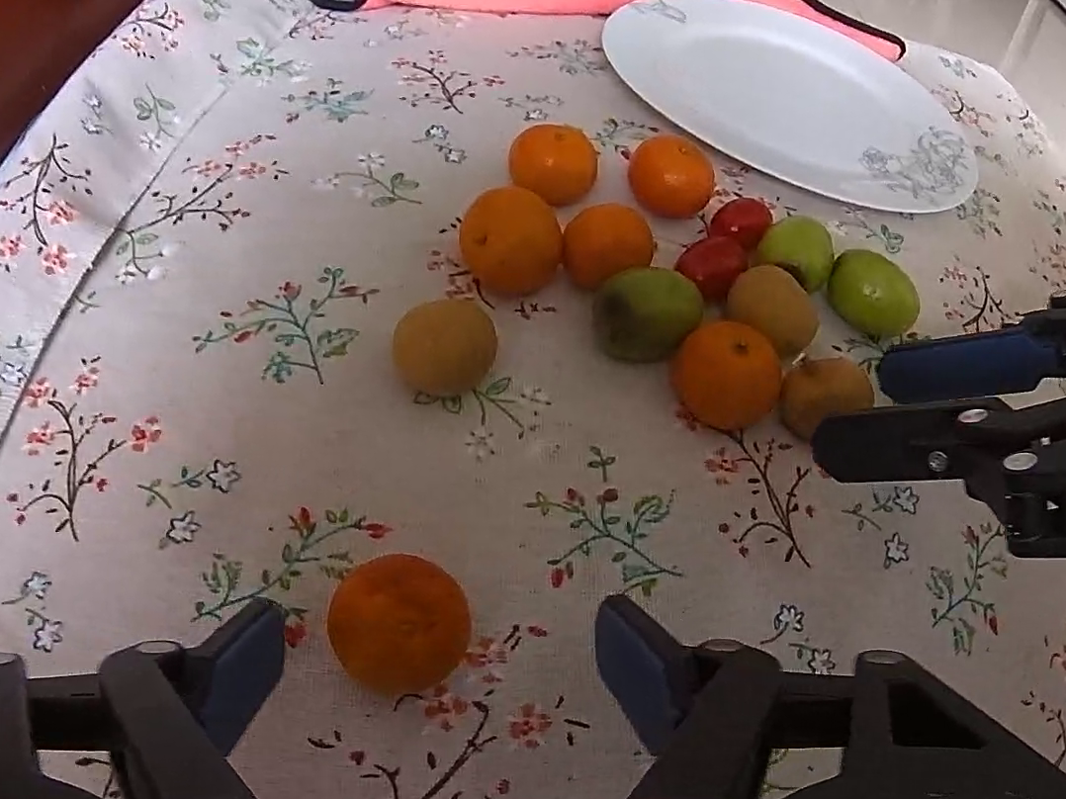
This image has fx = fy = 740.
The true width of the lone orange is 3.2 cm.
